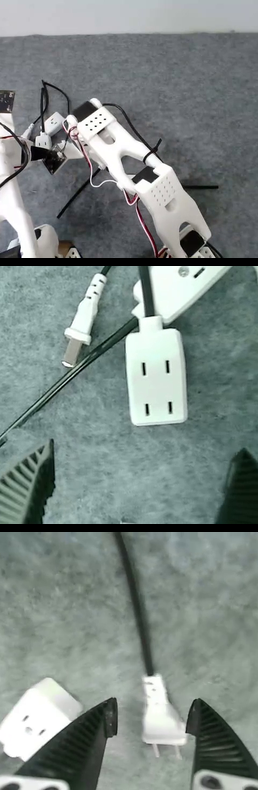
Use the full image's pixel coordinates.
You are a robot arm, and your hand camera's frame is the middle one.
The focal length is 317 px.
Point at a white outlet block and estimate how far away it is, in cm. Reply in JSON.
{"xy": [155, 377], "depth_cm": 16.2}
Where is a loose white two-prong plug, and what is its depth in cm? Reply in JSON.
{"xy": [79, 327], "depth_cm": 17.5}
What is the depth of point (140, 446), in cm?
18.8
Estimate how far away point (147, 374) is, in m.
0.162
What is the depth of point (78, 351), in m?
0.177
